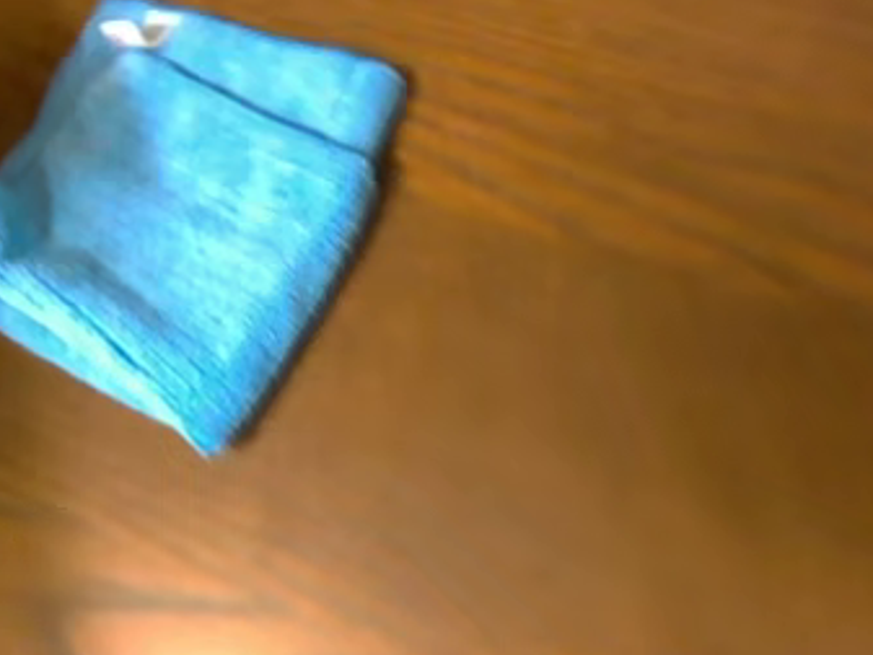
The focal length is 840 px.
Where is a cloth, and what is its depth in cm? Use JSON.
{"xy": [151, 242], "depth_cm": 36.0}
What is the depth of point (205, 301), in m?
0.345
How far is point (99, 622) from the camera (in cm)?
34.6
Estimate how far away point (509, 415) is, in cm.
33.9
